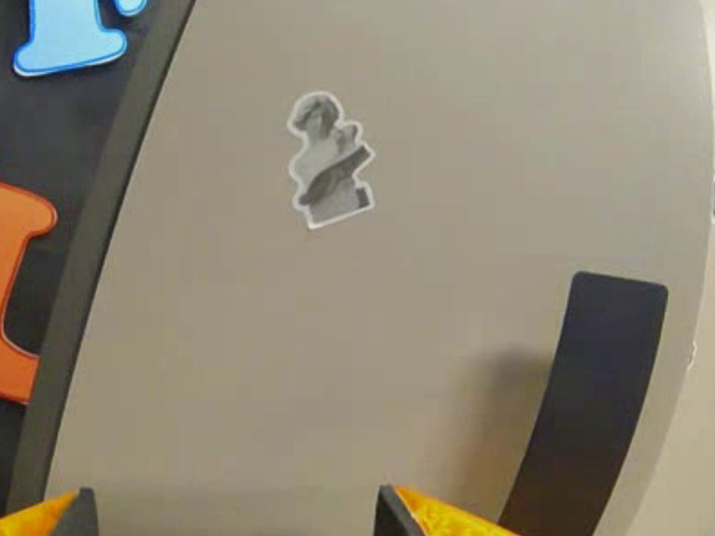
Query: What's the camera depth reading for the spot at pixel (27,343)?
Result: 58.7 cm
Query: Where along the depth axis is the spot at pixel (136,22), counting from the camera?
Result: 69.9 cm
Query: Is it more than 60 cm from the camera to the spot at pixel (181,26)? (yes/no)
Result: no
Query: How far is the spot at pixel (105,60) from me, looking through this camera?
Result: 66.8 cm
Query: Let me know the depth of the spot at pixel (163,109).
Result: 24.3 cm
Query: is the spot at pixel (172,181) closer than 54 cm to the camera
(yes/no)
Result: yes
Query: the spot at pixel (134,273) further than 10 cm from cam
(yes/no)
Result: yes
